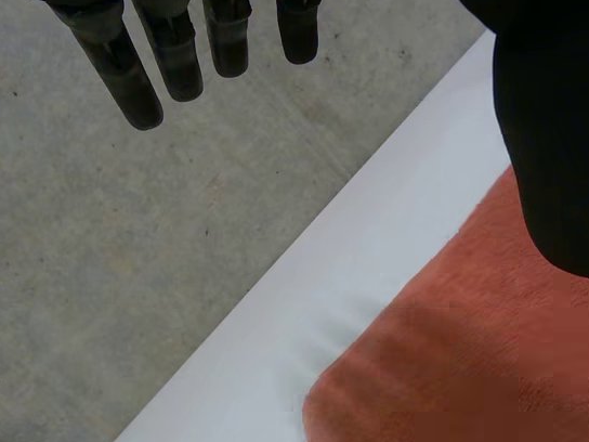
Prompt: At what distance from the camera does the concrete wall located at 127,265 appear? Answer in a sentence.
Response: Along the camera's viewing axis, the concrete wall located at 127,265 is 0.554 meters out.

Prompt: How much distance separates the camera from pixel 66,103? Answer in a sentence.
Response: Pixel 66,103 appears at a camera distance of 0.528 meters.

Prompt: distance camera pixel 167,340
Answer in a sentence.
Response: From the viewpoint of this photo, pixel 167,340 is 0.572 meters away.

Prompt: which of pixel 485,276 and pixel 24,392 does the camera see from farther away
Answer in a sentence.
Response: Of pixel 485,276 and pixel 24,392, the more remote from the camera is pixel 24,392.

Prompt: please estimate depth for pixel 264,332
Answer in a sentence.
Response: In camera coordinates, pixel 264,332 has a depth of 0.447 meters.

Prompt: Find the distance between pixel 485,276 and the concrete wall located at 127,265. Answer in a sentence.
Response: The Euclidean distance from pixel 485,276 to the concrete wall located at 127,265 measures 0.446 meters.

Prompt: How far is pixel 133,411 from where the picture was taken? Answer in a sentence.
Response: The camera sees pixel 133,411 at a depth of 0.559 meters.

